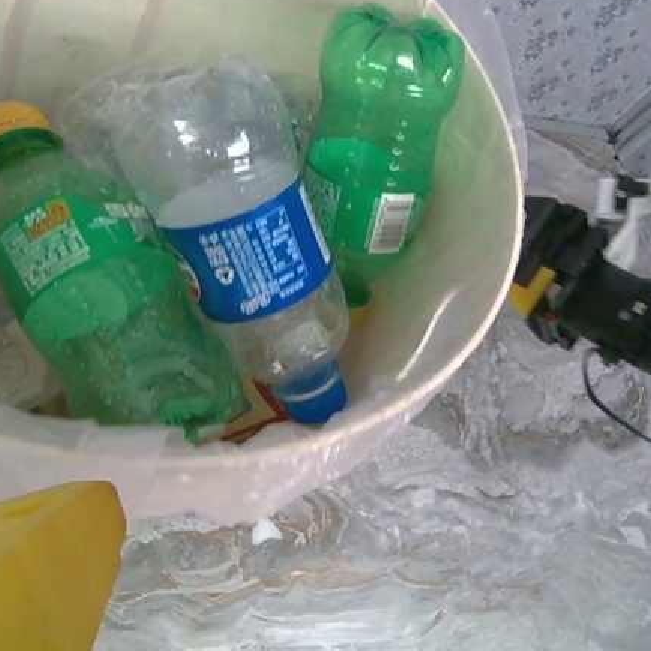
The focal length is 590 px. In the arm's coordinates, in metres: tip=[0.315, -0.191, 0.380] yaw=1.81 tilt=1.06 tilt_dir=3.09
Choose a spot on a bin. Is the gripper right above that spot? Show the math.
Bin: at (27, 14)
Spot straight below the gripper: (148, 609)
Offset right in the picture ≈ -0.132 m
Offset up in the picture ≈ 0.237 m
Picture right, in the arm's axes = (cos(yaw), sin(yaw)) = (cos(1.81), sin(1.81)) = (-0.237, 0.972)
Picture up, in the arm's axes = (-sin(yaw), cos(yaw)) = (-0.972, -0.237)
Move = offset right * picture right + offset up * picture up = -0.132 * (-0.237, 0.972) + 0.237 * (-0.972, -0.237) = (-0.199, -0.184) m
New position = tip + move = (0.315, -0.191) + (-0.199, -0.184) = (0.116, -0.375) m
Length of the move = sqrt((-0.199)^2 + (-0.184)^2) = 0.271 m
Lined up (within 0.02 m)? 0.271 >= 0.02, so no
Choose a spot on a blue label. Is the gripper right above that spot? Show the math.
Blue label: at (260, 260)
Spot straight below the gripper: (148, 609)
Offset right in the picture ≈ -0.013 m (as if seen from straight overhead; perspective puts the point's pixel right of the landing spot)
Offset up in the picture ≈ 0.101 m
Picture right, in the arm's axes = (cos(yaw), sin(yaw)) = (cos(1.81), sin(1.81)) = (-0.237, 0.972)
Picture up, in the arm's axes = (-sin(yaw), cos(yaw)) = (-0.972, -0.237)
Move = offset right * picture right + offset up * picture up = -0.013 * (-0.237, 0.972) + 0.101 * (-0.972, -0.237) = (-0.095, -0.037) m
New position = tip + move = (0.315, -0.191) + (-0.095, -0.037) = (0.220, -0.228) m
Length of the move = sqrt((-0.095)^2 + (-0.037)^2) = 0.102 m
Lined up (within 0.02 m)? 0.102 >= 0.02, so no
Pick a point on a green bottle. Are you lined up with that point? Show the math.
Green bottle: at (390, 72)
Spot straight below the gripper: (148, 609)
Offset right in the picture ≈ 0.019 m
Offset up in the picture ≈ 0.183 m
Picture right, in the arm's axes = (cos(yaw), sin(yaw)) = (cos(1.81), sin(1.81)) = (-0.237, 0.972)
Picture up, in the arm's axes = (-sin(yaw), cos(yaw)) = (-0.972, -0.237)
Move = offset right * picture right + offset up * picture up = 0.019 * (-0.237, 0.972) + 0.183 * (-0.972, -0.237) = (-0.182, -0.025) m
New position = tip + move = (0.315, -0.191) + (-0.182, -0.025) = (0.133, -0.216) m
Length of the move = sqrt((-0.182)^2 + (-0.025)^2) = 0.184 m
Lined up (within 0.02 m)? 0.184 >= 0.02, so no
